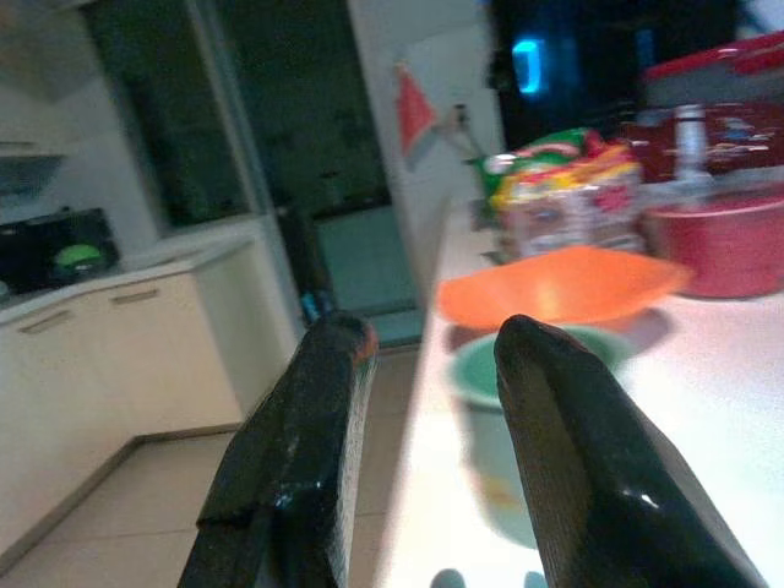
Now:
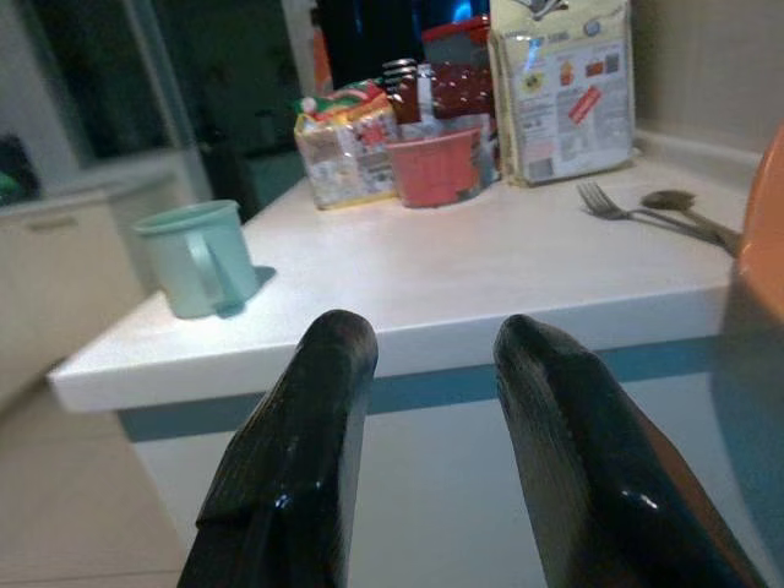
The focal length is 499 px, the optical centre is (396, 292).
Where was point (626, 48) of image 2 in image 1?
out of view
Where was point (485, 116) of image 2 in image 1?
[775, 170]
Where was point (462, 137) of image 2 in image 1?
out of view
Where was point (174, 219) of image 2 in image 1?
hidden
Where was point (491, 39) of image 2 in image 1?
out of view
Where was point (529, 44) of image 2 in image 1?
out of view
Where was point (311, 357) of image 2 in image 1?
on the gripper
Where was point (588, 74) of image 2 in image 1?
out of view
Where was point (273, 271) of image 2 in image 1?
hidden
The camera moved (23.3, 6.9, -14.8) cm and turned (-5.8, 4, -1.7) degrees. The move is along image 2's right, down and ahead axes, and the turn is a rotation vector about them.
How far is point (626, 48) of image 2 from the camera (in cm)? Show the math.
In image 1: out of view, so can't triangulate
Depth by eye ≈ 55.3 cm
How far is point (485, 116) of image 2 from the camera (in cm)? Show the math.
In image 1: (775, 170)
Lens distortion: small
Without the rotation = (775, 170) rotated by (5.8, -4, 1.7) degrees = (736, 133)
Shift in x = 736 - 485 = 251 px
Pixels from centre = 736 - 396 = 340 px
Depth = (focal length · move right - pixels from centre · move ahead) / shift = (499 · 23.3 - 340 · (-14.8)) / 251 = (11626.7 - (-5032)) / 251 = 16658.7 / 251 = 66.4 cm
